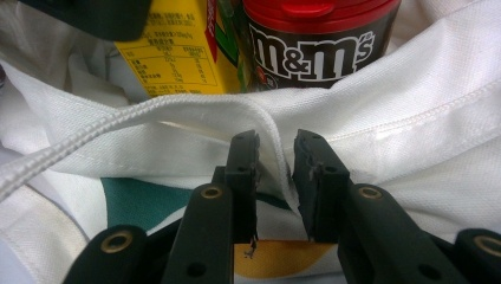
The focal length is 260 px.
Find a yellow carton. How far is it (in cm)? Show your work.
Pixel: (181, 58)
Edge pixels: (118, 49), (236, 45)
Apparent size = √((236 - 118)² + (49 - 45)²) = 118 px
True size ≈ 5.0 cm
Distance from the camera = focal length × true size / apparent size = 260 × 5.0 / 118 = 11.0 cm
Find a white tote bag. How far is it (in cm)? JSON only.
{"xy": [106, 156], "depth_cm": 11.2}
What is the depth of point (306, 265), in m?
0.097
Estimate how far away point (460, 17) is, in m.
0.097
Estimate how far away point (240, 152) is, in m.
0.078
